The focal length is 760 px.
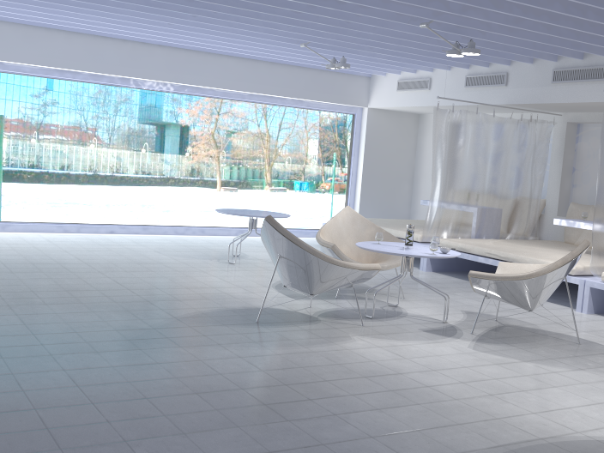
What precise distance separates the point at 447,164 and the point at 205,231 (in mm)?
3556

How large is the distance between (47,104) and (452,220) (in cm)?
594

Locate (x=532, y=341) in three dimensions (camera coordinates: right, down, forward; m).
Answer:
(1.66, 0.82, 5.48)

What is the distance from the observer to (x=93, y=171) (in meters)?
11.2

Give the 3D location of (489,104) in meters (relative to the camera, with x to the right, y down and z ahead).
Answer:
(2.20, -1.43, 8.89)

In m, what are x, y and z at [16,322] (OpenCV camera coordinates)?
(-1.80, 0.60, 4.82)

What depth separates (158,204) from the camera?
38.7ft

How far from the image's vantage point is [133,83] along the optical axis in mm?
9707

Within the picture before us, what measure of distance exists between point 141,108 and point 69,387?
8334 mm

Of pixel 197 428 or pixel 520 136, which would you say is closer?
pixel 197 428

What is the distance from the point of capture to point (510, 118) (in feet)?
29.9

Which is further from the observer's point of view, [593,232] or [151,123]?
[151,123]

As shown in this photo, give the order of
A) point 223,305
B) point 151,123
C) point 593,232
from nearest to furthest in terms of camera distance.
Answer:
1. point 223,305
2. point 593,232
3. point 151,123

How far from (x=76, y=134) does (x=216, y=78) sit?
94.4 inches

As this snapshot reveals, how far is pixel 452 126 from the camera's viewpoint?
8.67 metres

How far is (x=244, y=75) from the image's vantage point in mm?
10322

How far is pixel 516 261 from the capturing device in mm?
7466

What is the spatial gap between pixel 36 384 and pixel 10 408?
1.13 ft

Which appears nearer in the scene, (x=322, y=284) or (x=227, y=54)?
(x=322, y=284)

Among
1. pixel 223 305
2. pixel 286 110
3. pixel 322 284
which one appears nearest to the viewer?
pixel 322 284

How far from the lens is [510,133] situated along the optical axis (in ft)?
29.9

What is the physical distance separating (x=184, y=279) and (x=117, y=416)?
359 cm

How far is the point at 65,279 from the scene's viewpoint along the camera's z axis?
6.41 meters
